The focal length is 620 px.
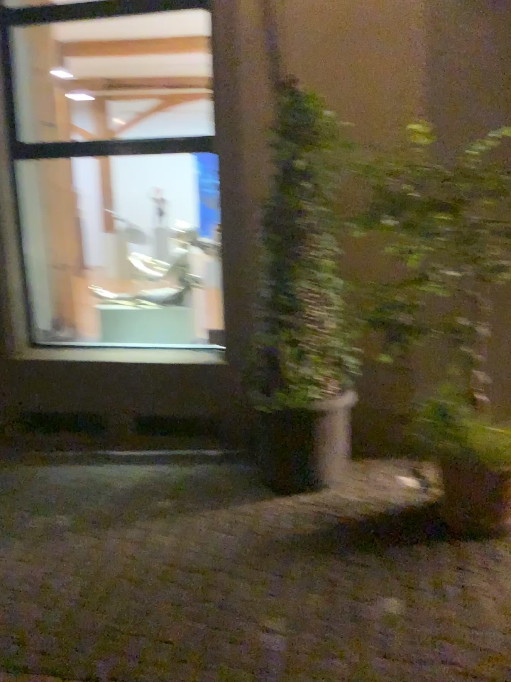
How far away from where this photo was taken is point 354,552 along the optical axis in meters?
2.81

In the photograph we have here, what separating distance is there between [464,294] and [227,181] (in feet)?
4.94

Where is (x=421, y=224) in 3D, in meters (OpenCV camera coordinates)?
(0.71, -0.49, 2.62)

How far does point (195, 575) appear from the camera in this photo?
2713 millimetres

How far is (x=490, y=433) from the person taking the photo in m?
2.81

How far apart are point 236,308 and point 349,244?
2.53 ft

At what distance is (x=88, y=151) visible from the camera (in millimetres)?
3916

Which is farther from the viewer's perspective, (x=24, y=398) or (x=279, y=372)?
(x=24, y=398)

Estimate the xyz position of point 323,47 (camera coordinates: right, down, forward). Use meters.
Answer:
(0.38, -1.67, 3.49)

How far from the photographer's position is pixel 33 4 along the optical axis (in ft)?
13.1

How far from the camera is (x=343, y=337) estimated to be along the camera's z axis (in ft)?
10.5

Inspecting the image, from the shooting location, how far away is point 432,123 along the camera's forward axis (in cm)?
339

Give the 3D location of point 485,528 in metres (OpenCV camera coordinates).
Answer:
(1.06, 0.87, 2.88)

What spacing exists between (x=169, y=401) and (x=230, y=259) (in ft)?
3.62

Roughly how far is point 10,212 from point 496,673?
147 inches

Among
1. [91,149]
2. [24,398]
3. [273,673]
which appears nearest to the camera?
[273,673]

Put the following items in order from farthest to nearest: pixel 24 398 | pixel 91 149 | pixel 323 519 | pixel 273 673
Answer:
1. pixel 24 398
2. pixel 91 149
3. pixel 323 519
4. pixel 273 673

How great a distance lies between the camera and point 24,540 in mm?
3071

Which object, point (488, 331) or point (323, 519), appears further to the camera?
point (488, 331)

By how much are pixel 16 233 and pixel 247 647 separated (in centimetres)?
306

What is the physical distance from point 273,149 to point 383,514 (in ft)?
6.85

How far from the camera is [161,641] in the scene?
2.34 metres

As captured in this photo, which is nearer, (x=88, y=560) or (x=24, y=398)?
(x=88, y=560)
